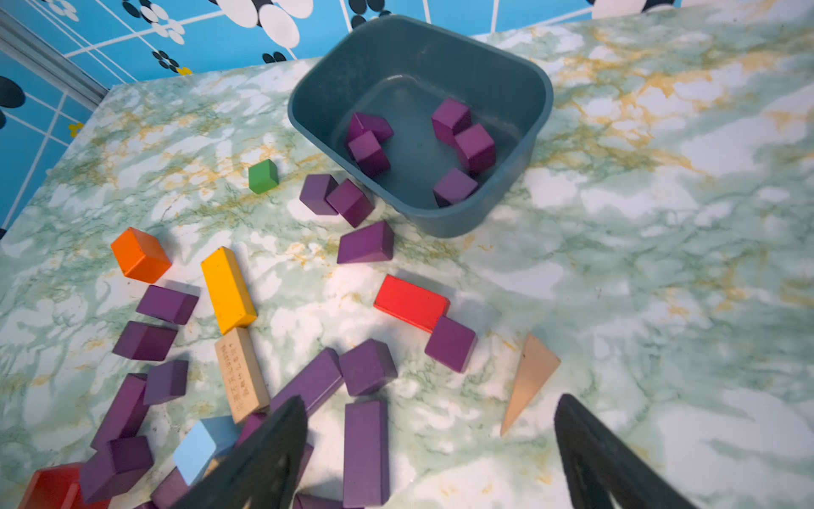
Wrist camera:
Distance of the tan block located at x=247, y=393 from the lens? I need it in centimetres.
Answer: Roughly 23.9 centimetres from the viewpoint.
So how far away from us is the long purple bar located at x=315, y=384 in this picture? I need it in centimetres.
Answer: Depth: 23.0 centimetres.
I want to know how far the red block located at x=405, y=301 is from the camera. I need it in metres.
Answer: About 0.239 metres from the camera.
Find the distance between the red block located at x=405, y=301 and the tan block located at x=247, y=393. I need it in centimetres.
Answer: It comes to 15.2 centimetres.
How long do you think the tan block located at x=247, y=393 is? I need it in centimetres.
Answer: I'd say 7.2 centimetres.
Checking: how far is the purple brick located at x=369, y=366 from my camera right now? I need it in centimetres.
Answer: 21.0 centimetres, roughly.
